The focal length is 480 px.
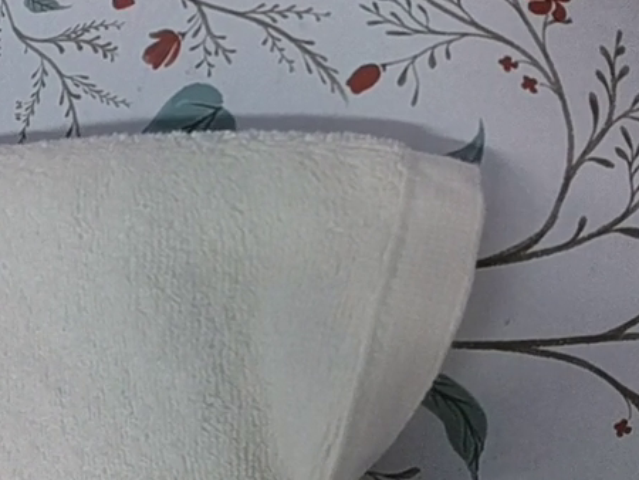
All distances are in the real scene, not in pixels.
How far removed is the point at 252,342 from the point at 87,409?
4.6cm

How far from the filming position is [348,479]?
90 millimetres

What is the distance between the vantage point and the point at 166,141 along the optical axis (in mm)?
107

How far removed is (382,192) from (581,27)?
0.213 feet

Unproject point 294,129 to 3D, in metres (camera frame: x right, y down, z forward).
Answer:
(-0.005, -0.024, 0.104)

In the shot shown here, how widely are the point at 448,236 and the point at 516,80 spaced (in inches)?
1.55

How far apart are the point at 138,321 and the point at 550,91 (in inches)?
4.15

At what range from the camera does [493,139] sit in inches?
3.83

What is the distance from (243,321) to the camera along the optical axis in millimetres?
99

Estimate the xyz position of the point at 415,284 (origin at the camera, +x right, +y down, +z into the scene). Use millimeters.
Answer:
(19, 9, 94)

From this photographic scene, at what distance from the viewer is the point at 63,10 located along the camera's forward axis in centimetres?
12.2

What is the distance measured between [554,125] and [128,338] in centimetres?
10.6

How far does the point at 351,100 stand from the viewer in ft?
0.339

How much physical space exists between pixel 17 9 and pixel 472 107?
5.63 inches

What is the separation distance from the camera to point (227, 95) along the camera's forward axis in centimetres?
10.8

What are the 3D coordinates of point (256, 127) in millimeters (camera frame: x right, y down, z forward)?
(-14, -25, 106)

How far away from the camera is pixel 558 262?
0.302 ft

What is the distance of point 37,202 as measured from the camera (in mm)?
110
